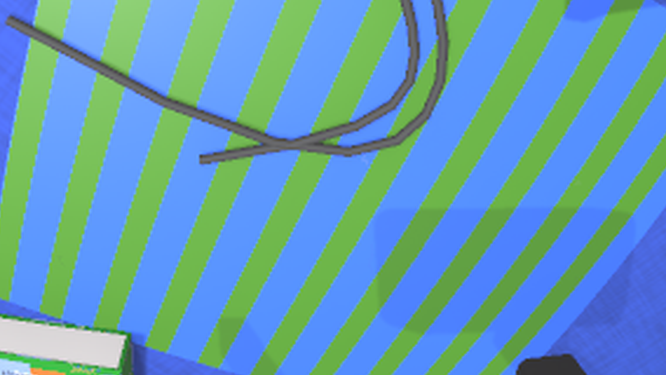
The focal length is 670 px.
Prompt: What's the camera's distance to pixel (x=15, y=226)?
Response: 26.2 centimeters.

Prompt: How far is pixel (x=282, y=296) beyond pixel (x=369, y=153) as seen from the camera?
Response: 3.8 centimeters.

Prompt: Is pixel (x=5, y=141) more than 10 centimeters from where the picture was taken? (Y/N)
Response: Y.

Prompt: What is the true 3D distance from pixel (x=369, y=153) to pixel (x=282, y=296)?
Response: 8.0 centimeters.

